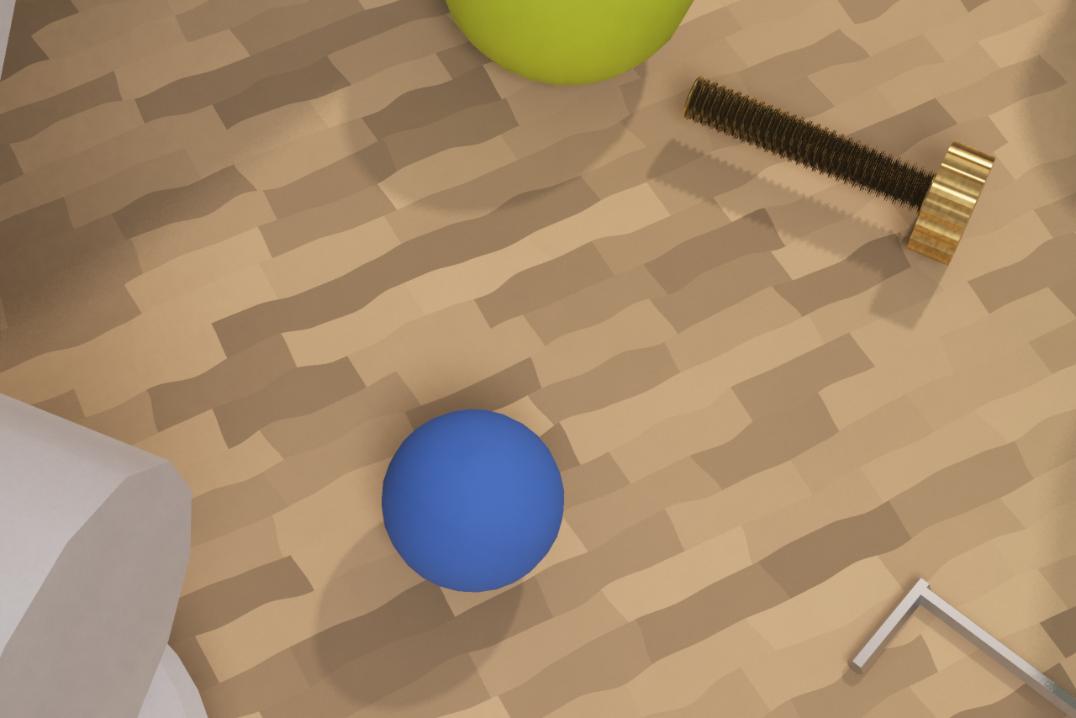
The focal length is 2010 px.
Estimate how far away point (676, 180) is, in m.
0.51
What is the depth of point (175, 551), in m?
0.32
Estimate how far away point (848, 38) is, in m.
0.54
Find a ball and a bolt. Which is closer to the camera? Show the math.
Ball: pixel (472, 500), depth ≈ 41.9 cm
Bolt: pixel (855, 164), depth ≈ 49.4 cm
Comparison: 41.9 < 49.4
Closer to the camera: ball
